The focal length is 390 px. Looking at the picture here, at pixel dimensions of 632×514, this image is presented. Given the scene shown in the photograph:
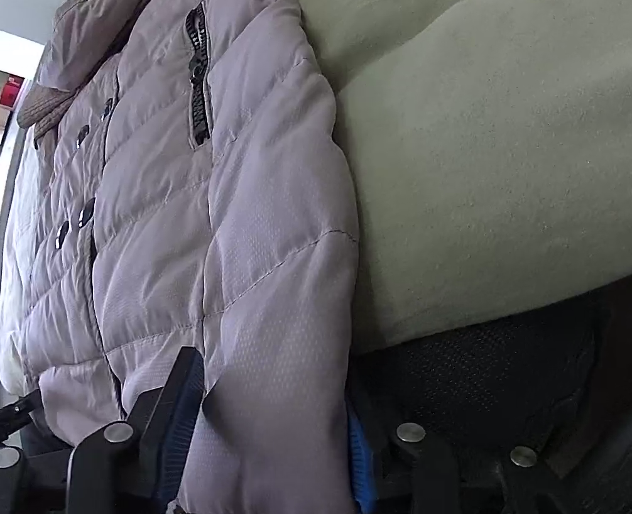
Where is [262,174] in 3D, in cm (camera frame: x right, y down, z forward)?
(-2.0, -3.2, 14.7)

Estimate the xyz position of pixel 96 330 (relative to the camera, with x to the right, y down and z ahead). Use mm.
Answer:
(-151, 51, 236)

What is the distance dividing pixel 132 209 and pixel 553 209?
0.232 m

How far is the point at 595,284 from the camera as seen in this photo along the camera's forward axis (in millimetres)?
93

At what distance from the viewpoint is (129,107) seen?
0.287 meters

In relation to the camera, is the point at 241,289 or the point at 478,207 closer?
the point at 478,207

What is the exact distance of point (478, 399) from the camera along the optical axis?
11.1 centimetres

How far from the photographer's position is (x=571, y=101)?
0.096 m

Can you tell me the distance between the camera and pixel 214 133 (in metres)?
0.195

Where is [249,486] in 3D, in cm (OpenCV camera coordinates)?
(-1.8, 7.0, 10.3)

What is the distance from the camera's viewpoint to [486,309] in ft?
0.367

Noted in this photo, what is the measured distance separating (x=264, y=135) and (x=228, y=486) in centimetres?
13.2

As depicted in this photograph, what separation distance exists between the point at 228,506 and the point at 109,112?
360 mm

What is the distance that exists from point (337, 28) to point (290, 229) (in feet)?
0.383

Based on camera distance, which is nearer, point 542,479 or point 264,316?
point 542,479

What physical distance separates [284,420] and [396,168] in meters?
0.089

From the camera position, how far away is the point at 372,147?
13.9 cm

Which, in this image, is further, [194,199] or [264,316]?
[194,199]

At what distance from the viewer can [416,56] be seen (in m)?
0.141

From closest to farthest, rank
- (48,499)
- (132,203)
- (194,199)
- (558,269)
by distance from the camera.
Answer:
(48,499), (558,269), (194,199), (132,203)

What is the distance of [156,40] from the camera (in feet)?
0.953

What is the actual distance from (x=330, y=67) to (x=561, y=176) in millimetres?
120

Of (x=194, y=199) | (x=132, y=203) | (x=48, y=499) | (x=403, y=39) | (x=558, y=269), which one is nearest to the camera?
(x=48, y=499)
